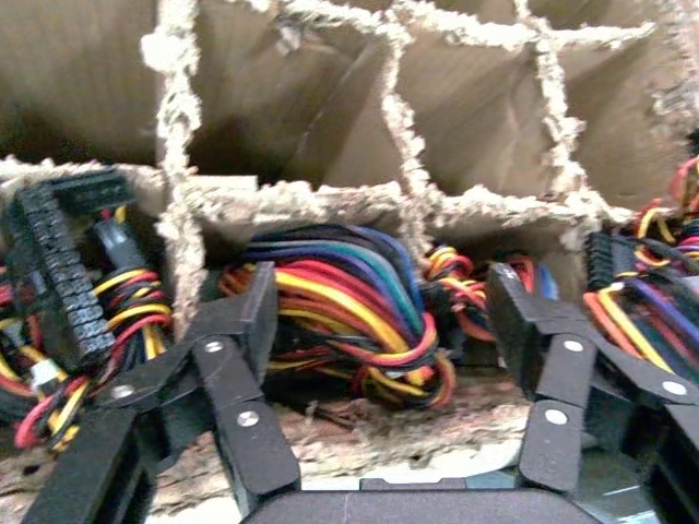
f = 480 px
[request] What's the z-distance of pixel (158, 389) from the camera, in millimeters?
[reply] Roughly 95 mm from the viewpoint.
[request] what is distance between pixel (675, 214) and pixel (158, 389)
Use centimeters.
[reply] Roughly 24.9 cm.
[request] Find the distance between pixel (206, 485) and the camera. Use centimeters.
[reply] Around 12.3 cm.
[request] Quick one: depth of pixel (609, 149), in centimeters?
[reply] The camera is 30.8 cm from pixel (609, 149).
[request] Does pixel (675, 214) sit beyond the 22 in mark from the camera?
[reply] No.
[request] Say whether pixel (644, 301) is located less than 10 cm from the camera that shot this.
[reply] No.
